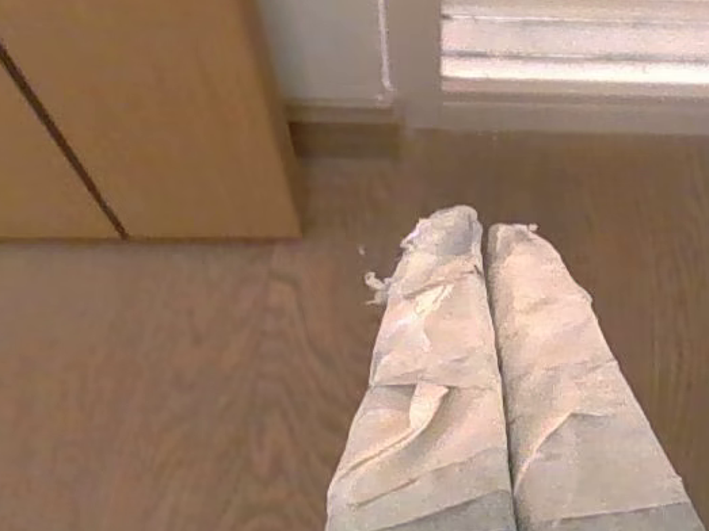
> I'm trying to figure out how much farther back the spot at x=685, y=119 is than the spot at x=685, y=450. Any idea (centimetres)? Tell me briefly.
by 11.2 cm
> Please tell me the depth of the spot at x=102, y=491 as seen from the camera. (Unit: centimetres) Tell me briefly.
Approximately 71.4 cm.
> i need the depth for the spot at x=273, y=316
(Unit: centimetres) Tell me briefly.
The camera is 76.9 cm from the spot at x=273, y=316.
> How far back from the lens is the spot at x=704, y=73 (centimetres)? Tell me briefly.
Depth: 77.0 cm.
